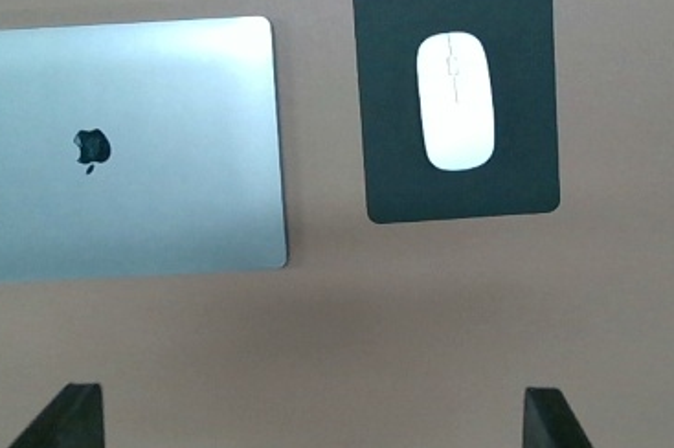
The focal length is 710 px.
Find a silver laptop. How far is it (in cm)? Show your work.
Position in the image: (83, 149)
Opposite edges: (88, 25), (102, 276)
Size in the image = sqrt((102 - 88)^2 + (276 - 25)^2) = 251 px
Actual size: about 21.2 cm
Distance from the camera = focal length * actual size / size in the image = 710 * 21.2 / 251 = 60.0 cm
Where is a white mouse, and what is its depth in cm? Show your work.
Position in the image: (450, 57)
Opposite edges: (450, 34), (462, 169)
Size in the image = sqrt((462 - 450)^2 + (169 - 34)^2) = 136 px
Actual size: about 11.2 cm
Distance from the camera = focal length * actual size / size in the image = 710 * 11.2 / 136 = 58.5 cm
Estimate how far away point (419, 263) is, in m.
0.608
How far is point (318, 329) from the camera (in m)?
0.614
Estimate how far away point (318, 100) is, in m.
0.594
